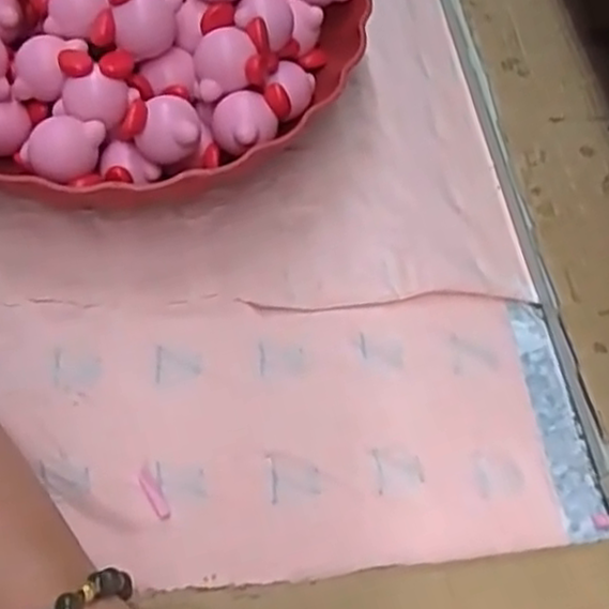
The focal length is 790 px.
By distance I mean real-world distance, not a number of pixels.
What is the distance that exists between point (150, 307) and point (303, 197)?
0.094 m

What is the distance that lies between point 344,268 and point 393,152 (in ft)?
0.250

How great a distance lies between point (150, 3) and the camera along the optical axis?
1.084ft

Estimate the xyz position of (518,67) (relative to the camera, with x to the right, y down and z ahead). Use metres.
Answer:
(0.113, -0.126, 0.423)

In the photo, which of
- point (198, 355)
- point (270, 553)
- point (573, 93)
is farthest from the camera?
point (573, 93)

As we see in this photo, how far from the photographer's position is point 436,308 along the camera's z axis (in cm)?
35.9

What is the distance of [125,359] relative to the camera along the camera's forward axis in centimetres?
33.1

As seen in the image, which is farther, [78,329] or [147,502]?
[78,329]

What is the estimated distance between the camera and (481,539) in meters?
0.312

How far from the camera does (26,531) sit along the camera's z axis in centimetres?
24.6

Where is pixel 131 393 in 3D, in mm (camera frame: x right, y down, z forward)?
(-72, 37, 325)

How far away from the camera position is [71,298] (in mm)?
341

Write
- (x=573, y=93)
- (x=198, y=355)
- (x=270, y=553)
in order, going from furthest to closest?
(x=573, y=93), (x=198, y=355), (x=270, y=553)

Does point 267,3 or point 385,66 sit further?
point 385,66

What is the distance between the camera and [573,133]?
406 millimetres

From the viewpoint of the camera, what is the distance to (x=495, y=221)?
0.387 meters

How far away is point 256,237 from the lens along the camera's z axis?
1.211 feet

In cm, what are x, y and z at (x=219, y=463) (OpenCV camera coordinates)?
(-3.4, 6.3, 31.3)

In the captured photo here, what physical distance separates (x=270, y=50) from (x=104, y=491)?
8.19 inches

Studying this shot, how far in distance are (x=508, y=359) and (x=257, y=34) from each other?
0.597ft

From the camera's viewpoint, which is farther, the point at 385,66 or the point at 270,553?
the point at 385,66

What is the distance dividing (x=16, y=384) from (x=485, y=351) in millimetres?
201

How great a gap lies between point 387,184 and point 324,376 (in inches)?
4.24
